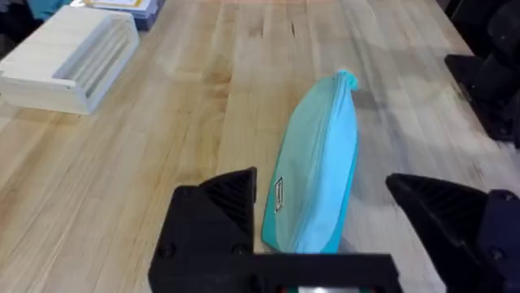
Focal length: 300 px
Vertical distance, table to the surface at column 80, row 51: 48 mm
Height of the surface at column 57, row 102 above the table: 16 mm
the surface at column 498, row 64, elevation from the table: 66 mm
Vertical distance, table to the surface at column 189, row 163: 0 mm
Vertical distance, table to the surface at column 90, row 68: 32 mm
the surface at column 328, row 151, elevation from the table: 95 mm
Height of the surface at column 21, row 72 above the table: 51 mm
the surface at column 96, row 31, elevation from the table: 50 mm
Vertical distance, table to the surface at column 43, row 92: 32 mm
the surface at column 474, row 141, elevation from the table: 0 mm
